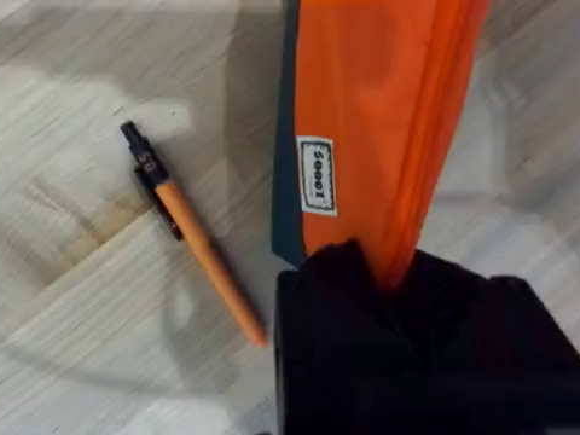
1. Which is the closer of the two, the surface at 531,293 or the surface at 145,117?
That's the surface at 531,293.
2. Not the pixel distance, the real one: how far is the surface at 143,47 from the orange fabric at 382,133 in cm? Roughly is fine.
Somewhere around 12 centimetres.
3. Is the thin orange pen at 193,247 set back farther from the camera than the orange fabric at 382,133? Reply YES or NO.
YES
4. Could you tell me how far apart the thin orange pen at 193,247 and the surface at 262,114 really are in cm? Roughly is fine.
Looks like 8 centimetres.
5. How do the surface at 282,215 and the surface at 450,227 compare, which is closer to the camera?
That would be the surface at 282,215.
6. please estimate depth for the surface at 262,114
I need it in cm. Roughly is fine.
It's 23 centimetres away.
